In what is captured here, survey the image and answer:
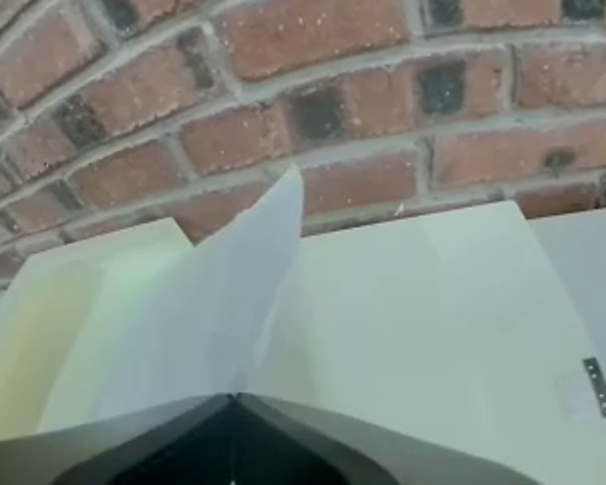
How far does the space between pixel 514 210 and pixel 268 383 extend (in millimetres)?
247

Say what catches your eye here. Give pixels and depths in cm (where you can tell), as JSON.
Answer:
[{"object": "sheet", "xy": [214, 304]}, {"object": "folder", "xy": [445, 335], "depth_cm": 19.5}]

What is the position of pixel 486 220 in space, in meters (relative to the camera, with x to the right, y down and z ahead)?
(0.156, -0.019, 0.248)

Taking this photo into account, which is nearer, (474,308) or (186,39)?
(186,39)

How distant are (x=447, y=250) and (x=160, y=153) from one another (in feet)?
0.796

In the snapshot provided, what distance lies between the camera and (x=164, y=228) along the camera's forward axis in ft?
0.869

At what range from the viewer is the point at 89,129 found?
0.198m

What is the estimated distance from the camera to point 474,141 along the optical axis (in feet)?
0.721

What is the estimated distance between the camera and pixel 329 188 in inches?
9.85

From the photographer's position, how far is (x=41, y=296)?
258mm

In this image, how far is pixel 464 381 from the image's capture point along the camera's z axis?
172 millimetres

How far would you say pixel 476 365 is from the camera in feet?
0.579

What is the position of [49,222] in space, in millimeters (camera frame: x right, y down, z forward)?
(-282, -25, 267)

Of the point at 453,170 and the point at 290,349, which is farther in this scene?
the point at 453,170

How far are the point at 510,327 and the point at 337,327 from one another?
118 mm

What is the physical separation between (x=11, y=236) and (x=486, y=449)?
51.2 centimetres

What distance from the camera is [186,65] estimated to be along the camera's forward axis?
0.574 ft
